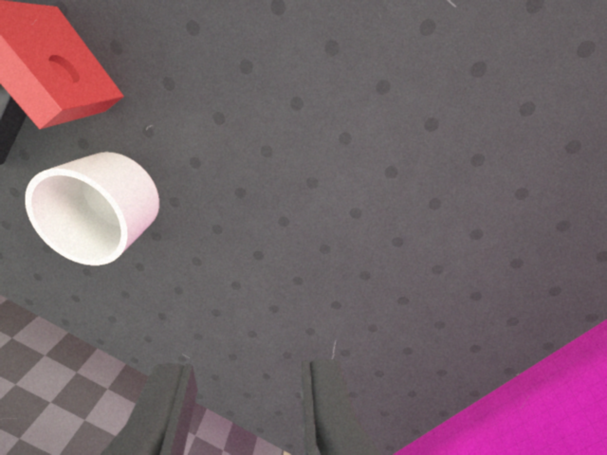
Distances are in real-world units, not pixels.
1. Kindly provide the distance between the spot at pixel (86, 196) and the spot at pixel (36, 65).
128 mm
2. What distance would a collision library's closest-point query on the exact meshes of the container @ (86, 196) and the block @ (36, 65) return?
30 mm
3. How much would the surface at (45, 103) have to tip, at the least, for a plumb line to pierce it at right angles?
0°
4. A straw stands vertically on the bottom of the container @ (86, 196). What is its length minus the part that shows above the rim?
51 mm
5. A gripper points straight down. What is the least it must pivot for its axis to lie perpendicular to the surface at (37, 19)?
90°
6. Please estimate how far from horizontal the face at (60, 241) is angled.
87°
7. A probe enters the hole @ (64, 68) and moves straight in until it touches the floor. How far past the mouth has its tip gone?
7 mm
